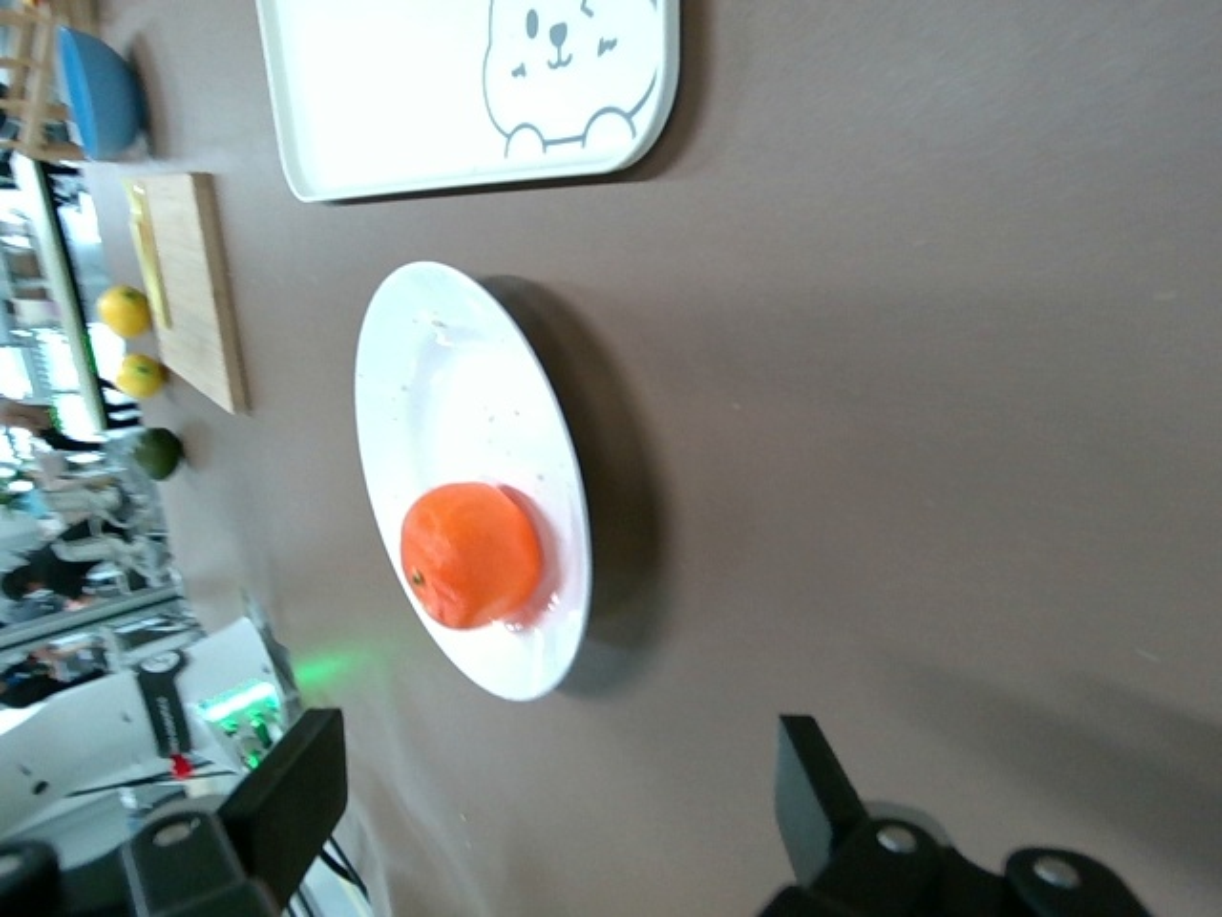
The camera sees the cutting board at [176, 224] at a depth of 0.772 m.
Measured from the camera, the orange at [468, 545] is 0.356 m away.
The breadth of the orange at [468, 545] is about 0.068 m.
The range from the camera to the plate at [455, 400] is 0.414 m.
